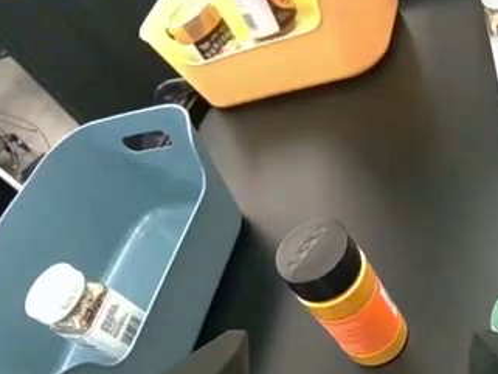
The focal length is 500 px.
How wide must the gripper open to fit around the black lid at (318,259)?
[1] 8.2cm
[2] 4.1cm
[2]
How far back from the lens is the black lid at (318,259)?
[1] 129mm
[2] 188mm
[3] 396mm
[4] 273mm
[4]
